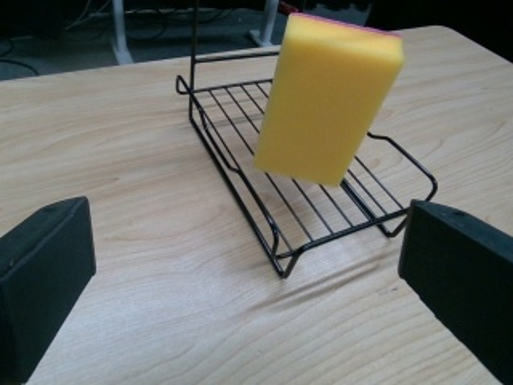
The yellow sponge is fixed. To meet it, should the rack seen at column 302, row 214 go farther from the camera or closer to the camera? Reply with one of those two words.
=> closer
Which way, up or down in the image, would the yellow sponge have to slide to end up at the rack seen at column 302, row 214?
=> down
Is the yellow sponge narrow enough for the robot's fingers, which open to 10 cm? Write 1 for yes and 0 for no.
=> 1
